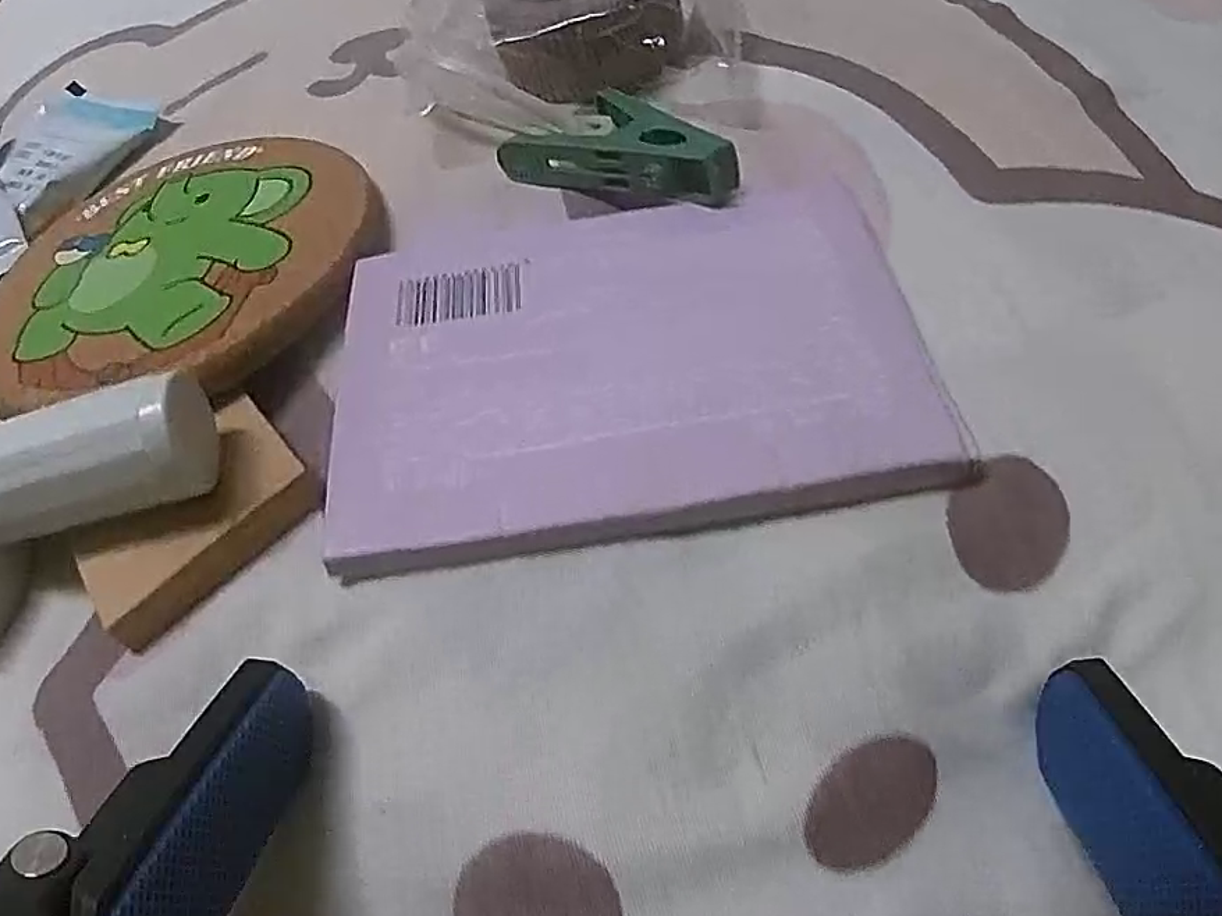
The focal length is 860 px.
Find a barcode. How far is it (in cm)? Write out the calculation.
Position in the image: (459, 294)
Edge pixels: (397, 304), (521, 286)
Apparent size = sqrt((521 - 397)^2 + (304 - 286)^2) = 125 px
Actual size ≈ 2.2 cm
Distance = focal length * actual size / apparent size = 860 * 2.2 / 125 = 15.1 cm
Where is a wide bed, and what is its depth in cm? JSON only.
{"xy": [1158, 330], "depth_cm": 13.4}
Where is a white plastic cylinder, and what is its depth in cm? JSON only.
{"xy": [93, 451], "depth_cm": 10.7}
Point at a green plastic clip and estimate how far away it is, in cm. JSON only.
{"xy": [629, 163], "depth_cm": 15.9}
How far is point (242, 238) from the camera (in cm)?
15.4
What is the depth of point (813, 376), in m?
0.13
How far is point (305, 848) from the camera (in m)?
0.09
